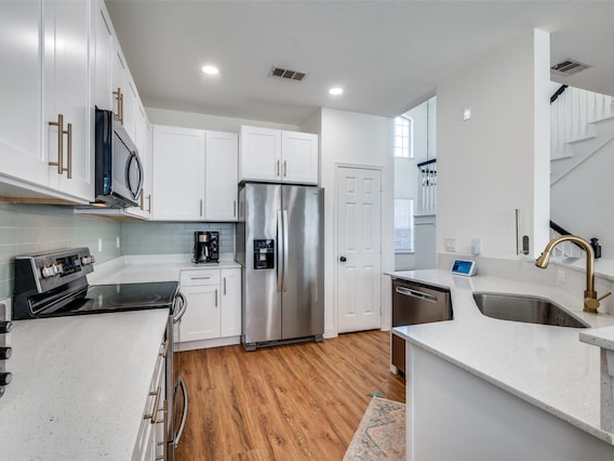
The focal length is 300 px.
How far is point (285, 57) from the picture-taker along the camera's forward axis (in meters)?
2.53

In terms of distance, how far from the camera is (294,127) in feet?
13.8

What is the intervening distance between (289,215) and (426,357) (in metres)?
2.28

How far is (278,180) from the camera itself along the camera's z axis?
3.42 meters

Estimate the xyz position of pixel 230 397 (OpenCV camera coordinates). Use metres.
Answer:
(-0.58, 1.26, 2.24)

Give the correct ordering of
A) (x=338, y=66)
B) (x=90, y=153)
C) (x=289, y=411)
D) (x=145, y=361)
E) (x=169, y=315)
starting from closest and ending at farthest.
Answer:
(x=145, y=361) → (x=90, y=153) → (x=169, y=315) → (x=289, y=411) → (x=338, y=66)

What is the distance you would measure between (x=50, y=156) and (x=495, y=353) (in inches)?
59.8

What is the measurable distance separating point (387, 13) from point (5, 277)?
8.40 ft

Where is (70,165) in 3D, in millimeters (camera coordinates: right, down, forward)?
(-797, -220, 986)

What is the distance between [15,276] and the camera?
1.26m

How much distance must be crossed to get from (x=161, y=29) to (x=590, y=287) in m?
2.98

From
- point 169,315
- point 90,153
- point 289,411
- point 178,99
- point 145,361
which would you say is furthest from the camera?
point 178,99

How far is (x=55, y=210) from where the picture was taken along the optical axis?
1673mm

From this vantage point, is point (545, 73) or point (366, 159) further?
point (366, 159)

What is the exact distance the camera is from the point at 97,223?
241 cm

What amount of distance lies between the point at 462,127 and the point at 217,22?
215cm

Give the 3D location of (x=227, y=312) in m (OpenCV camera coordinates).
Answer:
(-0.85, 0.87, 3.18)

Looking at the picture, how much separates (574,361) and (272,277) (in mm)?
2518

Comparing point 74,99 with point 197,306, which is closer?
point 74,99

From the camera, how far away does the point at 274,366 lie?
9.07ft

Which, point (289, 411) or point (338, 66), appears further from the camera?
point (338, 66)

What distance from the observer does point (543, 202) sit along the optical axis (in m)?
2.19

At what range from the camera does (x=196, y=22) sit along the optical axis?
6.78 feet
